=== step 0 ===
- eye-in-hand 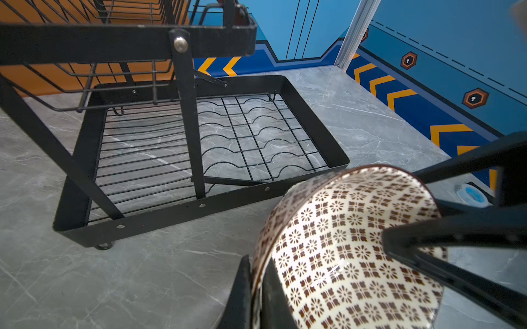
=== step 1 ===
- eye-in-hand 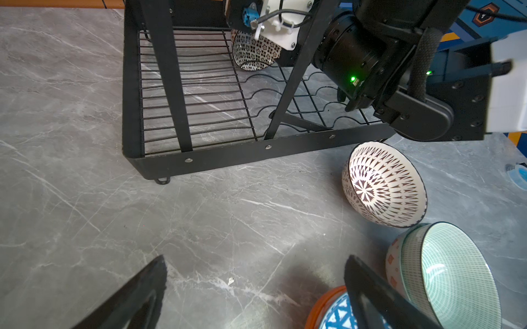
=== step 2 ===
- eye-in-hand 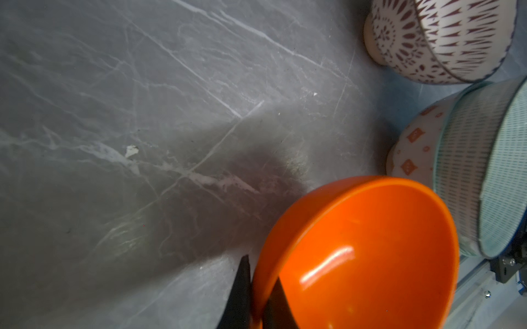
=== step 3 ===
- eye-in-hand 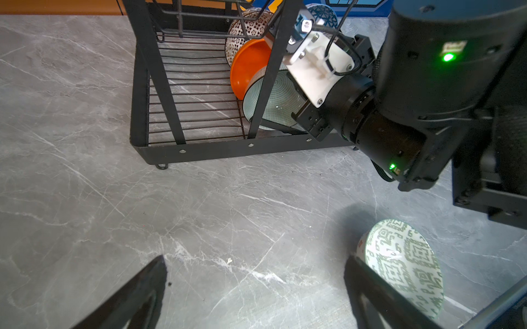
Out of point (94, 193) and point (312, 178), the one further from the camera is point (312, 178).
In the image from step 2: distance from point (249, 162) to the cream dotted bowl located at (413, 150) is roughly 11.7 cm
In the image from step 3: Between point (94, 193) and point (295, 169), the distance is 31.2 cm.
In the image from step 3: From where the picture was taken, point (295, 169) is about 33.8 cm away.
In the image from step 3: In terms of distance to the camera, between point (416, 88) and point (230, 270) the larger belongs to point (230, 270).
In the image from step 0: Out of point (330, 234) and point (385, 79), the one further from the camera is point (385, 79).
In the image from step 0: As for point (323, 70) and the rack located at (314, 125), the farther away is point (323, 70).
